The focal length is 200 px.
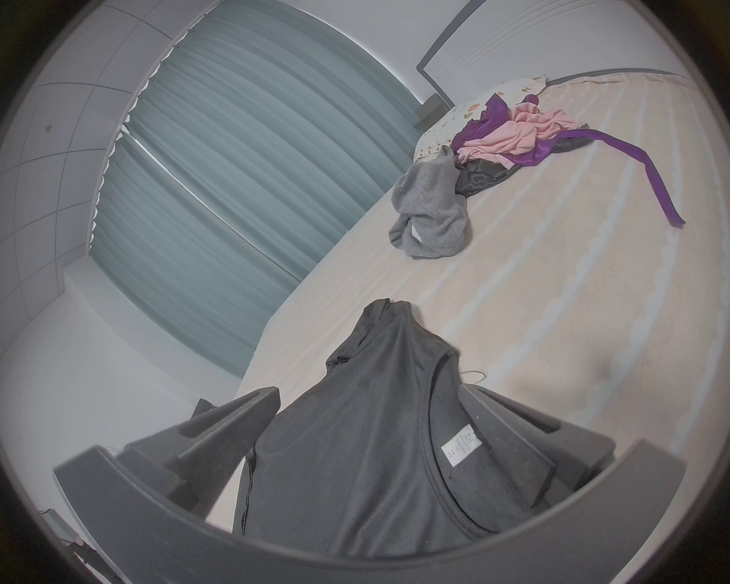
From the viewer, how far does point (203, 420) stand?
49 mm

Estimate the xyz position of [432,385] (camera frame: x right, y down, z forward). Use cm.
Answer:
(6.6, 9.1, 17.6)

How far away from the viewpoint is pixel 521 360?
134mm

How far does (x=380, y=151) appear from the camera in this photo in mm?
1264

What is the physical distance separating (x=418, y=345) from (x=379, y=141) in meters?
1.547

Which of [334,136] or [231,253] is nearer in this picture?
[334,136]

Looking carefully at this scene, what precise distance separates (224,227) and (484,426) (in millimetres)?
1819

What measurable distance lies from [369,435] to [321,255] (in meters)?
1.483

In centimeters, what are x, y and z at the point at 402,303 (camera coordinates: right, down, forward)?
(5.4, 1.7, 28.1)

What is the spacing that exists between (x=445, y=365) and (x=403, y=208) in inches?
10.86

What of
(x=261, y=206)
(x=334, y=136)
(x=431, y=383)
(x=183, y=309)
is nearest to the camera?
(x=431, y=383)

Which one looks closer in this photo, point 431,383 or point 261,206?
point 431,383

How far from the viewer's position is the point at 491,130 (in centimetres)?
27.3

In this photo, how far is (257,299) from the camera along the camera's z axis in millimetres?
1668

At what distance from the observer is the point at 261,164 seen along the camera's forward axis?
1.172m

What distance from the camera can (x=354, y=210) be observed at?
1431 millimetres

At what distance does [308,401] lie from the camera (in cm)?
31.5

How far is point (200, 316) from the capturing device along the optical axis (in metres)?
1.672

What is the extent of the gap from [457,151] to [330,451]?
0.607m

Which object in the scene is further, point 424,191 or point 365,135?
point 365,135

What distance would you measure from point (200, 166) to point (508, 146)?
1860mm

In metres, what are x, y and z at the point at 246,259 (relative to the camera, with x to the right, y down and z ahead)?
(-0.989, -0.269, 1.483)

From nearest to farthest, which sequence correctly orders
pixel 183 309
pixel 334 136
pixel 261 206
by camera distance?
pixel 334 136 → pixel 261 206 → pixel 183 309
